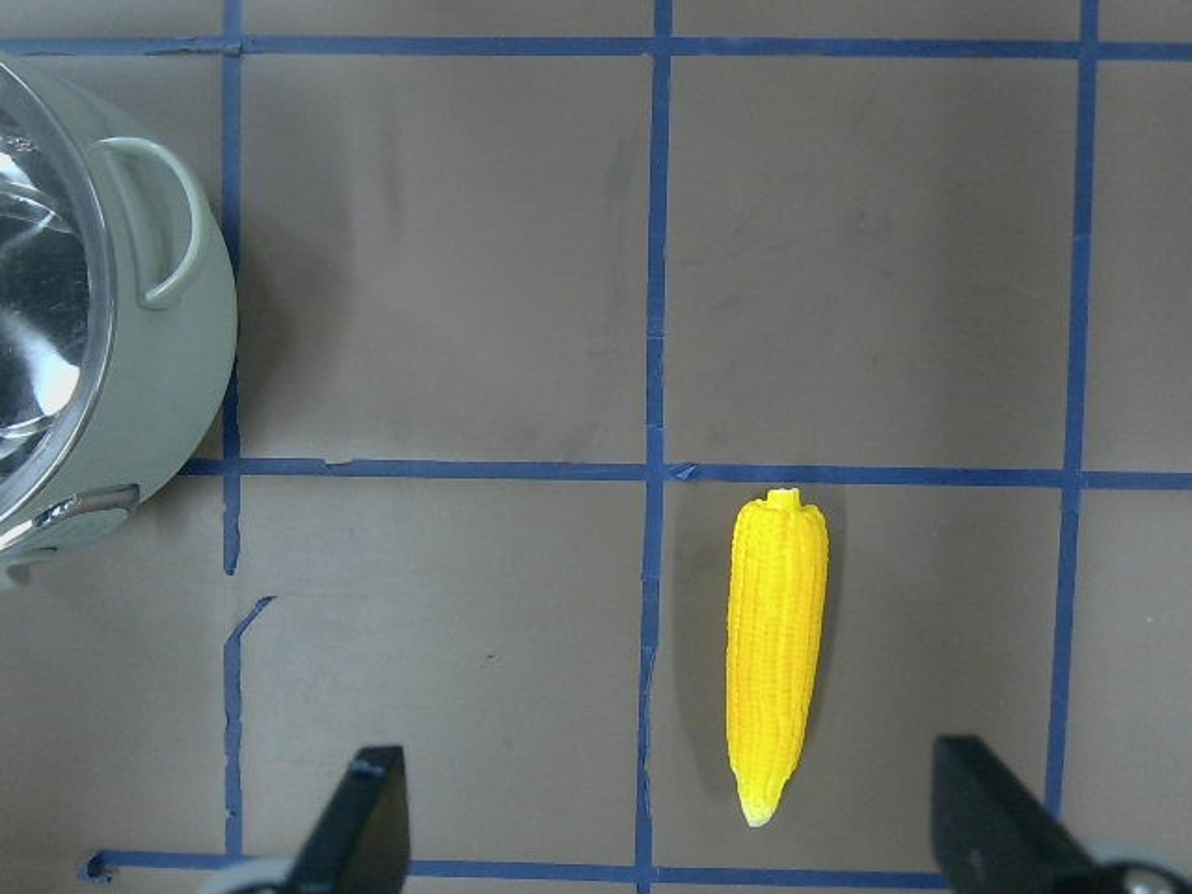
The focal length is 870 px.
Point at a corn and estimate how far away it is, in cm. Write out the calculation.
Location: (779, 535)
Edges: (761, 824), (784, 490)
Span in pixels = √((784 - 761)² + (824 - 490)²) = 335 px
True span ≈ 18.7 cm
Distance from the camera = focal length × true span / span in pixels = 870 × 18.7 / 335 = 48.6 cm
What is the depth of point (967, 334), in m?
0.49
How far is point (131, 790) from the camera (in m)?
0.51
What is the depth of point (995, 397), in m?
0.49
